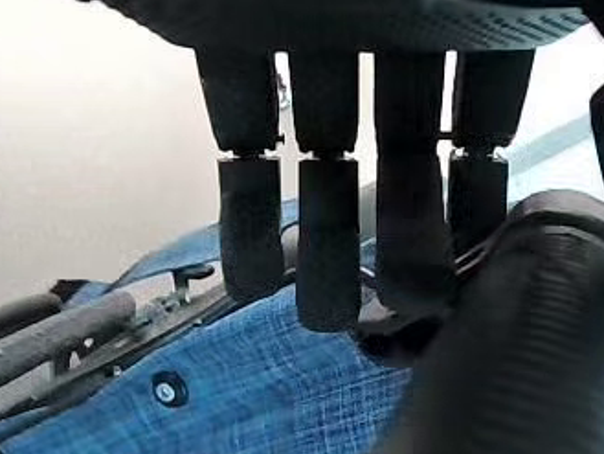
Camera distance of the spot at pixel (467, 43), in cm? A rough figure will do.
8
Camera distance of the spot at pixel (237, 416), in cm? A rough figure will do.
21
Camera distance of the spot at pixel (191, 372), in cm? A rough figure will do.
22
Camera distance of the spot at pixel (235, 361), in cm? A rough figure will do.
21
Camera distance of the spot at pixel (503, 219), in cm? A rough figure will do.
12
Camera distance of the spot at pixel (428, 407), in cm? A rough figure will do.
6
